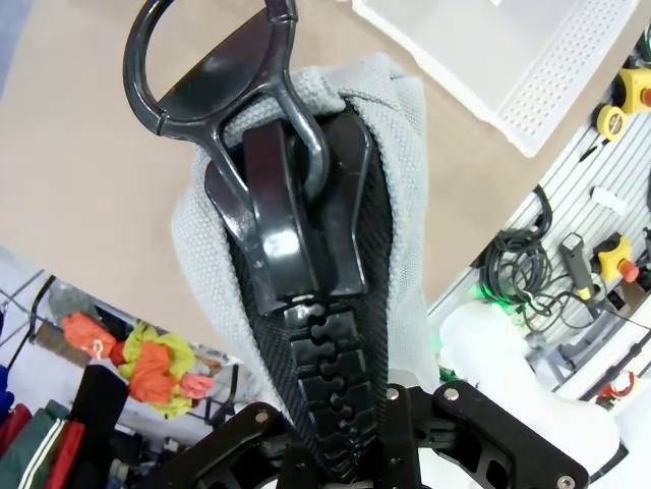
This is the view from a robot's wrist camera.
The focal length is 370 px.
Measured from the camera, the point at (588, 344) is 75.6 cm away.
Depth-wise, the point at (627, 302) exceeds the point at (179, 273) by 26.0 cm.
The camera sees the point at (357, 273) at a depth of 6.8 cm.
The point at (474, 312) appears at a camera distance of 65.5 cm.
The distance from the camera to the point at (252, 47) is 6.6 cm.
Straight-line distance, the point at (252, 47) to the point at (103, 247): 40.2 cm.
